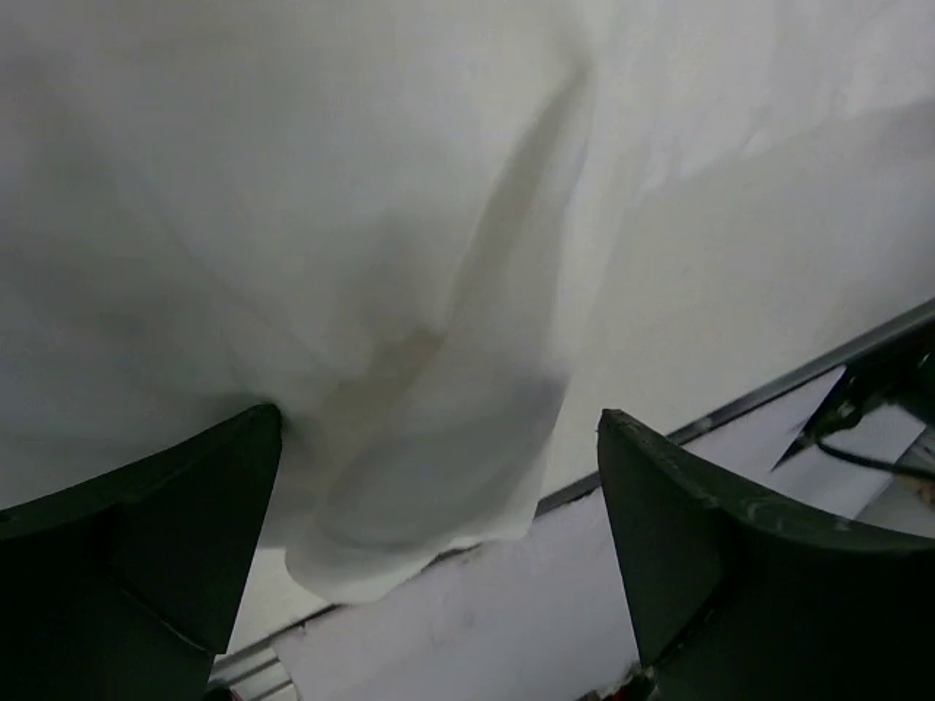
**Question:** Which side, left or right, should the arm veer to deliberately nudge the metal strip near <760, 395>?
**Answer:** Right.

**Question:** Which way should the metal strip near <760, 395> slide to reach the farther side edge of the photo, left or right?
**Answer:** Left.

